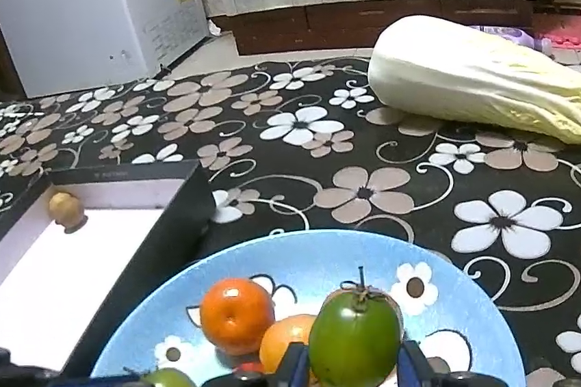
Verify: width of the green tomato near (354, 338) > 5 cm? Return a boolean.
False
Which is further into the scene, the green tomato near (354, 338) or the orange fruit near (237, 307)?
The orange fruit.
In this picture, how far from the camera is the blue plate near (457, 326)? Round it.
~24 cm.
